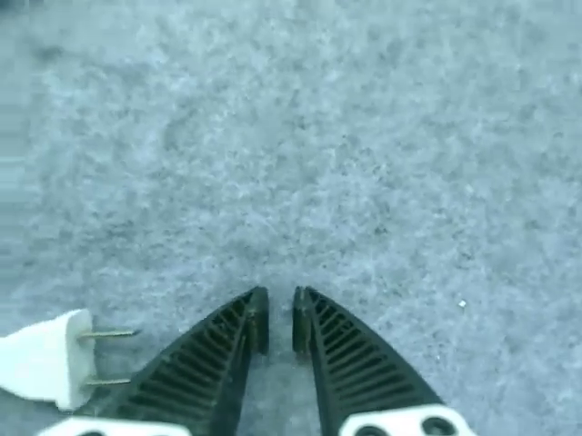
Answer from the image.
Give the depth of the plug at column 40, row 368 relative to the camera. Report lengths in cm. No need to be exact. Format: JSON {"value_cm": 10}
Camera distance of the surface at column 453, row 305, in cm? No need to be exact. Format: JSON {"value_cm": 12}
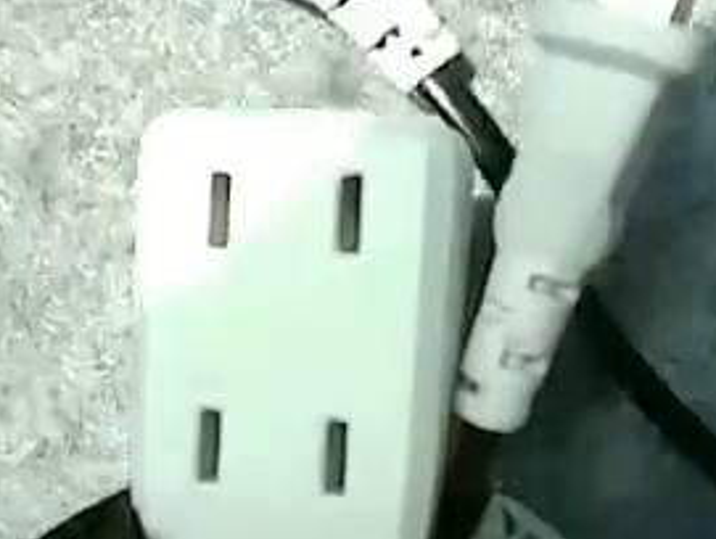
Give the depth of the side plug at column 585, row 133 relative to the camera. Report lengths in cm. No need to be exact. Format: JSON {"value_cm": 12}
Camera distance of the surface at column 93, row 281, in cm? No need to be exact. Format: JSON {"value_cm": 17}
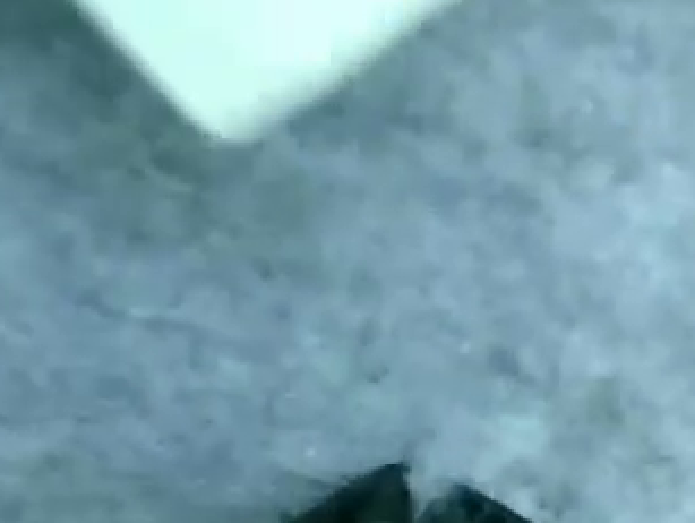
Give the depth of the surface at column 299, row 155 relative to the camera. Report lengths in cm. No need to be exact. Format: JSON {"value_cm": 9}
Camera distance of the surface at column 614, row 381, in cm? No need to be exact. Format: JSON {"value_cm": 10}
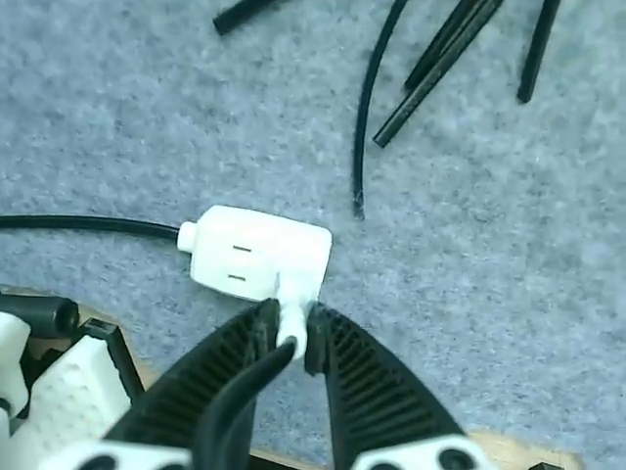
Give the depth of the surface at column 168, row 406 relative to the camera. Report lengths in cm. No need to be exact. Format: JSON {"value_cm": 8}
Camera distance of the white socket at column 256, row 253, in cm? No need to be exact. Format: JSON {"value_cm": 16}
